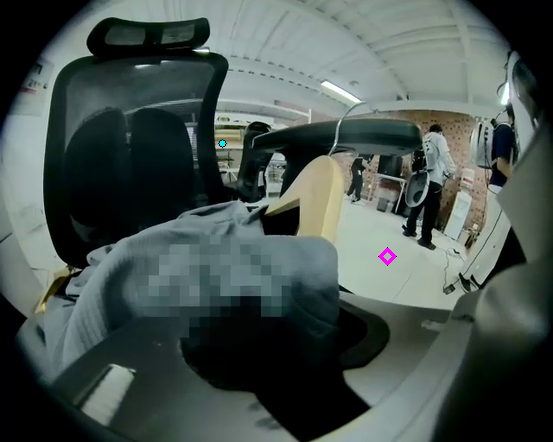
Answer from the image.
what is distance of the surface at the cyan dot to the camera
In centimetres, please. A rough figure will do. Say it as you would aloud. one hundred eighty-six centimetres
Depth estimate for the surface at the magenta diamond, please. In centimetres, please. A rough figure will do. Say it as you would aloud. one hundred centimetres
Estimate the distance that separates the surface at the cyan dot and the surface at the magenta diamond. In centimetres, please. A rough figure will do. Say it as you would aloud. two hundred sixty-eight centimetres
